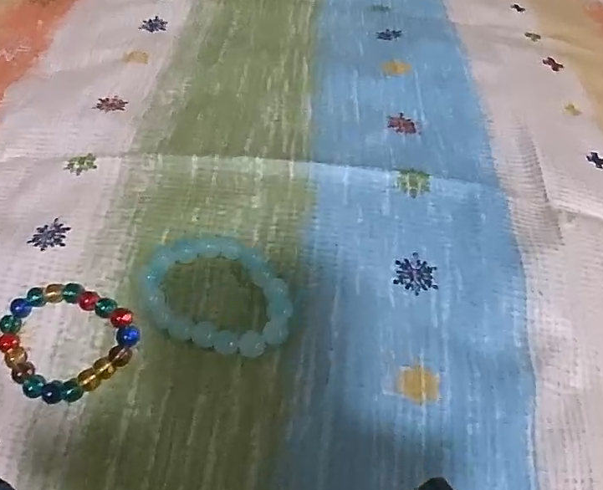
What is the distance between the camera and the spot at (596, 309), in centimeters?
Approx. 24.5 centimeters
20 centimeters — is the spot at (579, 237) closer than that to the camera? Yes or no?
No
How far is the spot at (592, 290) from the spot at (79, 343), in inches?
Approx. 10.5 inches
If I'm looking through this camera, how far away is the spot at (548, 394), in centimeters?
Approx. 21.4 centimeters
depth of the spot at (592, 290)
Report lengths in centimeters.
Approx. 25.2 centimeters
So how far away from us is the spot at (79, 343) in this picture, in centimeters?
Approx. 21.5 centimeters
